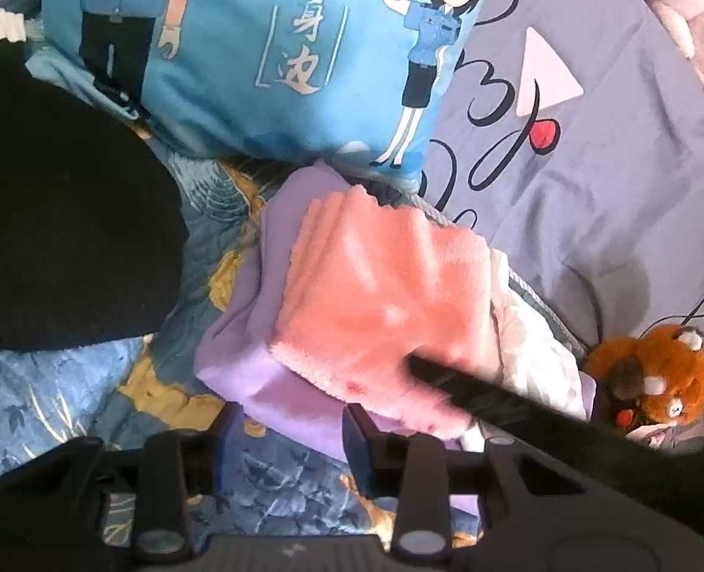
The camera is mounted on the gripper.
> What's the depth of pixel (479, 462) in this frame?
9.0 centimeters from the camera.
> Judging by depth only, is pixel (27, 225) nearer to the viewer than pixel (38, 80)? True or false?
true
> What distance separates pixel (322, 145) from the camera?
About 37.2 centimeters from the camera.
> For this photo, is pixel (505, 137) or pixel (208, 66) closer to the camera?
Going with pixel (208, 66).
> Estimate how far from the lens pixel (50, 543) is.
Roughly 4.6 centimeters from the viewpoint.
